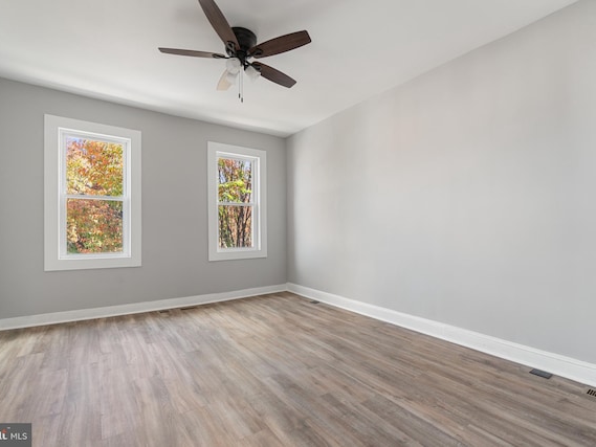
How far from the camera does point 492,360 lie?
2.66 metres

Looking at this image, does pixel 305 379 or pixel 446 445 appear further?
pixel 305 379

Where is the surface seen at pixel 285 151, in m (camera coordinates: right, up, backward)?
(-0.24, 1.35, -5.74)

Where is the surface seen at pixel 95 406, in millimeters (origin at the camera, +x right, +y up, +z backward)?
(-1311, -1189, -1984)

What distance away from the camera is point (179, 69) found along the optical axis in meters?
3.25

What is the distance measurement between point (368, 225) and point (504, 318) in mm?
1806

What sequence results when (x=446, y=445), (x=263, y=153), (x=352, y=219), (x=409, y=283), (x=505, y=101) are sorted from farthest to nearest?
(x=263, y=153) > (x=352, y=219) > (x=409, y=283) > (x=505, y=101) > (x=446, y=445)

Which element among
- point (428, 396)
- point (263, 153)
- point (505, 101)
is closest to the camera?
point (428, 396)

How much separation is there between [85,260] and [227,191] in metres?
2.23

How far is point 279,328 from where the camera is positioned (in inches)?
141

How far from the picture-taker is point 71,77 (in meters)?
3.43

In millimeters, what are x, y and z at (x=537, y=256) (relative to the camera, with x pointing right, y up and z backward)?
(1954, -273, -2537)

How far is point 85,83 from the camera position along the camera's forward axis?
140 inches

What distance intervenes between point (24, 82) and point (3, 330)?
2.85 m

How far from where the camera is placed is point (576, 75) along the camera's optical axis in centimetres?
235

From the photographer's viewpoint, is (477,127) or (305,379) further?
(477,127)

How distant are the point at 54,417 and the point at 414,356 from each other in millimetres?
2682

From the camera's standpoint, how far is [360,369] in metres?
2.52

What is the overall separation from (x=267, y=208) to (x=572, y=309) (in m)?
4.19

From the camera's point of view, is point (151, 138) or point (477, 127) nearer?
point (477, 127)

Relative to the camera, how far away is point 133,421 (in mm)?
1833

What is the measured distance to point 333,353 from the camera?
9.34ft

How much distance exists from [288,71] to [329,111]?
130 cm
